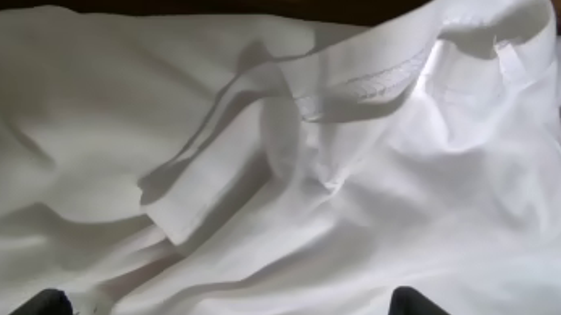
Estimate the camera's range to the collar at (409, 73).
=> 18.4 cm
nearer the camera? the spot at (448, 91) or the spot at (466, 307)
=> The spot at (448, 91)
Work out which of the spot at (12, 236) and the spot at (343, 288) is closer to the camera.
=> The spot at (12, 236)
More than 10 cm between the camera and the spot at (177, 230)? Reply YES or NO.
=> YES
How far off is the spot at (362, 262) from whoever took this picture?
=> 19.1 cm
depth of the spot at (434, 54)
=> 18.7 cm
